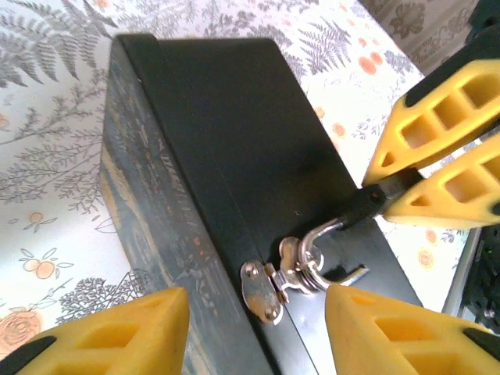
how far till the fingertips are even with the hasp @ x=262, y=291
0.012 m
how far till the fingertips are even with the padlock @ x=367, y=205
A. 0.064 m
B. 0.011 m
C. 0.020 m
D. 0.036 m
D. 0.036 m
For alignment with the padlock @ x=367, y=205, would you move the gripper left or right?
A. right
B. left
A. right
